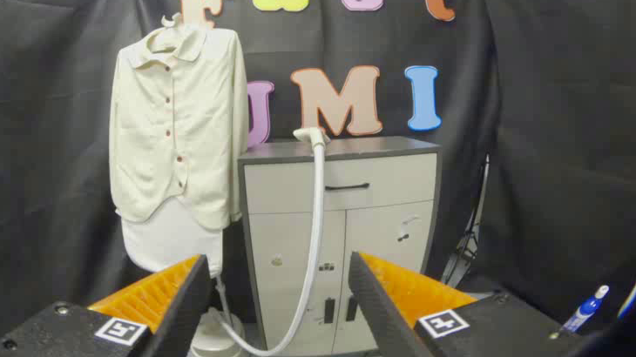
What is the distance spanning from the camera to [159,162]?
0.687 metres

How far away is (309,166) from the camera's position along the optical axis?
70.2 cm

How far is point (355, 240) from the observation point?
0.779 meters

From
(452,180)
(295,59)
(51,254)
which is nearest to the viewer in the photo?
(51,254)

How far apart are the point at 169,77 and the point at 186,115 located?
0.136 m

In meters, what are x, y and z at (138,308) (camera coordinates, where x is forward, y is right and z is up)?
(0.087, -0.069, -0.064)

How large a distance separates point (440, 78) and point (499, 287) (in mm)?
1421

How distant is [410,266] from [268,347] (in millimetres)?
623

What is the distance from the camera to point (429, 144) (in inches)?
29.99

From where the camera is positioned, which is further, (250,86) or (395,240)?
(250,86)

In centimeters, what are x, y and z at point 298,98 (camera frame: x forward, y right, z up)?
(105.1, -7.1, 34.9)

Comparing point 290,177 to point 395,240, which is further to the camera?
point 395,240

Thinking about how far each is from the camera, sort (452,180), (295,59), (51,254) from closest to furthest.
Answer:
(51,254) < (295,59) < (452,180)

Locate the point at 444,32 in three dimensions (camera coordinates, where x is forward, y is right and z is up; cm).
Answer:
(104.0, 60.2, 72.3)

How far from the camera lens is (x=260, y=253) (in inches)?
29.96

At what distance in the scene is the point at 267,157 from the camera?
0.688 meters

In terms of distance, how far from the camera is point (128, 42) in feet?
2.692

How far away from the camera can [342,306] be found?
85.2cm

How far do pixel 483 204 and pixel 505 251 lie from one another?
0.354m

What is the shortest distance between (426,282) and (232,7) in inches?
47.49

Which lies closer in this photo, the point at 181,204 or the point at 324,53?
the point at 181,204

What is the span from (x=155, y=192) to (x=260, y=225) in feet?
1.018

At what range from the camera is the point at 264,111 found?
1052 mm
